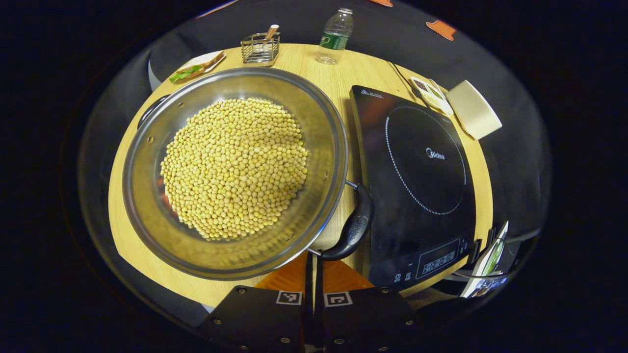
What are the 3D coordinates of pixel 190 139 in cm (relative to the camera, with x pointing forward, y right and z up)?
(17.1, -18.0, 6.5)

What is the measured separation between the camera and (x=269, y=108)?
199 millimetres

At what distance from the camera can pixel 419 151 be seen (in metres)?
0.187

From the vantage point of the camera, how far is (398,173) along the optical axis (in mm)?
172

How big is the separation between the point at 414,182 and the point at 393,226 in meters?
0.071

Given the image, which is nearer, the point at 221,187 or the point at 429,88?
the point at 221,187

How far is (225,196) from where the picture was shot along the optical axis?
0.166 m

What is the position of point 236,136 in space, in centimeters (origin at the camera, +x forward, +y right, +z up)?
(18.6, -10.4, 6.5)

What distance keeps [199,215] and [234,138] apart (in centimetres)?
12.3

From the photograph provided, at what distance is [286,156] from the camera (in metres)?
0.190

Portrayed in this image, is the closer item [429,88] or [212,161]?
[212,161]

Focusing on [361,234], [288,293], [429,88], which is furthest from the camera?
[429,88]

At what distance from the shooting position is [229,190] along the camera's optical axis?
0.553 feet

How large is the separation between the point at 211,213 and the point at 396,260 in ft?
0.742

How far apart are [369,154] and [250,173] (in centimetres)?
14.4

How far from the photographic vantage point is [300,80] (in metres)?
0.157

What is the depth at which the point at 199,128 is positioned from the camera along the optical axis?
17.7 centimetres

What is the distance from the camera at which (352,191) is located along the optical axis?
0.662 ft

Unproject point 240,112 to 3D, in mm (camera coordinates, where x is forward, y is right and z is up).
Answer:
(193, -106, 110)

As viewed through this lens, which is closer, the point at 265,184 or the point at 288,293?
the point at 288,293

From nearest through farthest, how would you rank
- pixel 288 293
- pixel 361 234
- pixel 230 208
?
pixel 288 293 < pixel 361 234 < pixel 230 208

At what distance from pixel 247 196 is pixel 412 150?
229 mm

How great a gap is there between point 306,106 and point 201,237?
8.84 inches
